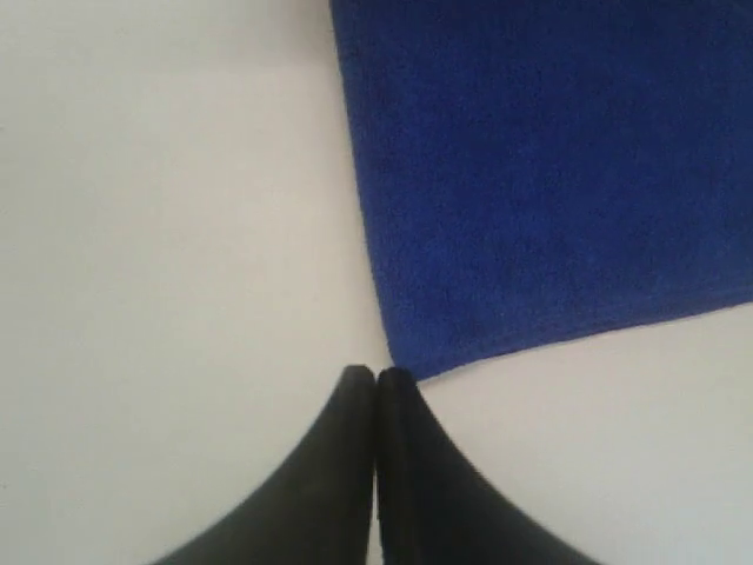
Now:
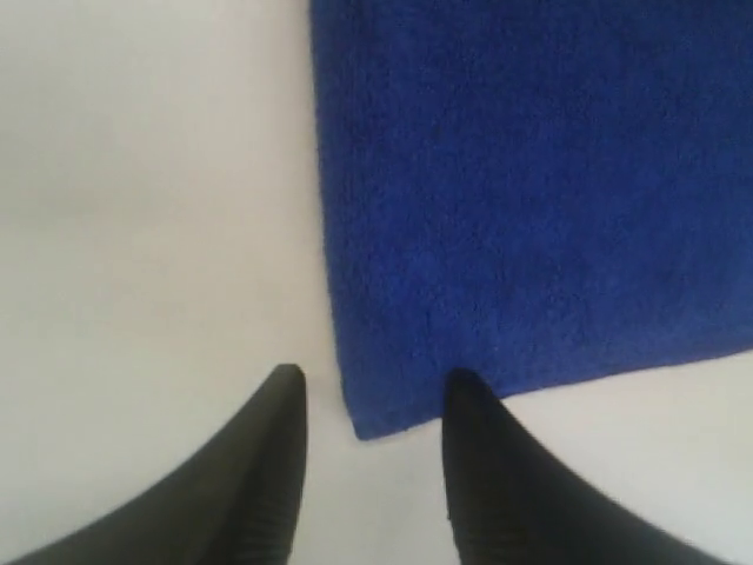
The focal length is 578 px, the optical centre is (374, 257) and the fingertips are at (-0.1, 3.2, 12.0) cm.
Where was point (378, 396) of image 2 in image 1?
[414, 351]
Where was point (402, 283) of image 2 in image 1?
[425, 268]
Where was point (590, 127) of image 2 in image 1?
[559, 144]
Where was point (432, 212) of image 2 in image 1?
[442, 216]
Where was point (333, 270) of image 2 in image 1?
[374, 262]
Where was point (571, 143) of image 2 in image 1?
[545, 157]
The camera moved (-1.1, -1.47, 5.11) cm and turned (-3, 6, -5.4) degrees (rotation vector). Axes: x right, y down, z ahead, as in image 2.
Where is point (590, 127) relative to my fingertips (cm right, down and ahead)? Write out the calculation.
In image 1: (559, 144)
Lens distortion: small
Corrected for the turn = (559, 144) rotated by (3, -6, 5.4) degrees = (507, 131)
Disparity in x = 507 - 590 = -83 px
Pixels from centre = 507 - 374 = 133 px
Depth = (focal length · move right - pixels from centre · move ahead) / disparity = (578 · (-1.1) - 133 · 5.11) / (-83) = (-635.8 - 679.63) / (-83) = -1315.43 / (-83) = 15.8 cm
Right of the camera = (x - centre x) · depth / focal length = (590 - 374) · 15.8 / 578 = 5.9 cm
Down from the camera = (y - centre y) · depth / focal length = (127 - 257) · 15.8 / 578 = -3.6 cm
Offset = (right, down, depth) - fingertips = (5.9, -3.6, 15.8) - (-0.1, 3.2, 12.0) = (6.0, -6.8, 3.8) cm
Between the fingers? no
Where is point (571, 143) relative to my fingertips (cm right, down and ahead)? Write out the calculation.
In image 1: (545, 157)
Lens distortion: small
Corrected for the turn = (545, 157) rotated by (3, -6, 5.4) degrees = (492, 142)
Disparity in x = 492 - 571 = -79 px
Pixels from centre = 492 - 374 = 118 px
Depth = (focal length · move right - pixels from centre · move ahead) / disparity = (578 · (-1.1) - 118 · 5.11) / (-79) = (-635.8 - 602.98) / (-79) = -1238.78 / (-79) = 15.7 cm
Right of the camera = (x - centre x) · depth / focal length = (571 - 374) · 15.7 / 578 = 5.4 cm
Down from the camera = (y - centre y) · depth / focal length = (143 - 257) · 15.7 / 578 = -3.1 cm
Offset = (right, down, depth) - fingertips = (5.4, -3.1, 15.7) - (-0.1, 3.2, 12.0) = (5.5, -6.3, 3.7) cm
Between the fingers? no
